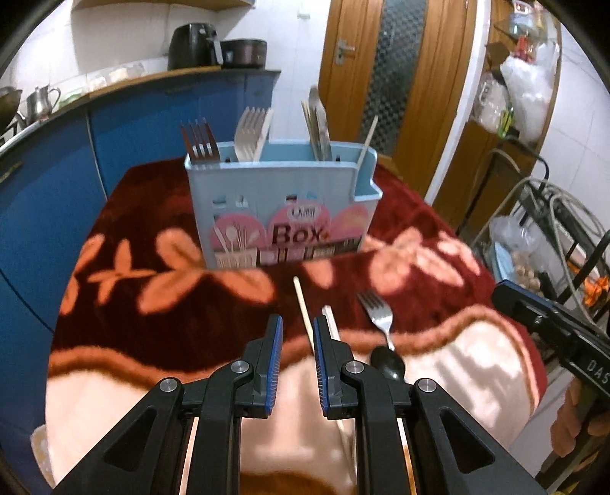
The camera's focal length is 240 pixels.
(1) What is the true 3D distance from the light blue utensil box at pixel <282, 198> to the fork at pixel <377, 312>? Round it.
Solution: My estimate is 13 cm.
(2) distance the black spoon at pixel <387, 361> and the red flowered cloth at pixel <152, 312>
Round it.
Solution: The distance is about 21 cm.
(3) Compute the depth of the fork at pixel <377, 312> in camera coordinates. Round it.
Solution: Approximately 20 cm.
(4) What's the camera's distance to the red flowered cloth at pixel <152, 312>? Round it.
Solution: 18 cm or so.
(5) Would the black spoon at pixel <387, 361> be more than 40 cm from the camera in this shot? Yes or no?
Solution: no
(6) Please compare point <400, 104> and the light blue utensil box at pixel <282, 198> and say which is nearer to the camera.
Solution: Should be the light blue utensil box at pixel <282, 198>.
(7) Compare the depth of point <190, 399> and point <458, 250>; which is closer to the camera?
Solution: It looks like point <190, 399> is nearer.
